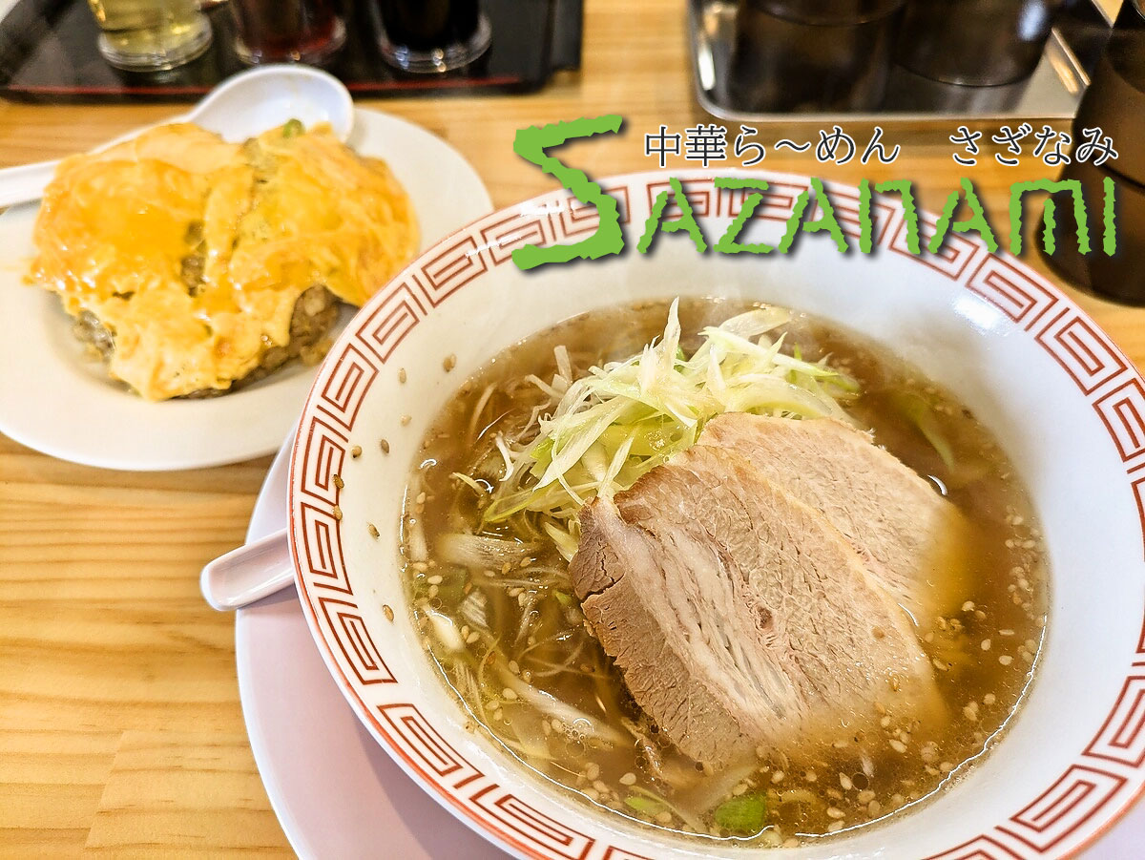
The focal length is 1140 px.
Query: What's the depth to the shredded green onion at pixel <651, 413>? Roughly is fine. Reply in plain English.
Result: About 30 cm.
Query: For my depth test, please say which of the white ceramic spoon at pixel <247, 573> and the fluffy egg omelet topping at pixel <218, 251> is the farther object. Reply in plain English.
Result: The fluffy egg omelet topping, I'd say.
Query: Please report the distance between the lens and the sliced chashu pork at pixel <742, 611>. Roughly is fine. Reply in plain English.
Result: The camera is 26 cm from the sliced chashu pork at pixel <742, 611>.
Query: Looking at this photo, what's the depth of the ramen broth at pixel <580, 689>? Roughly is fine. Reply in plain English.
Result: It's about 27 cm away.
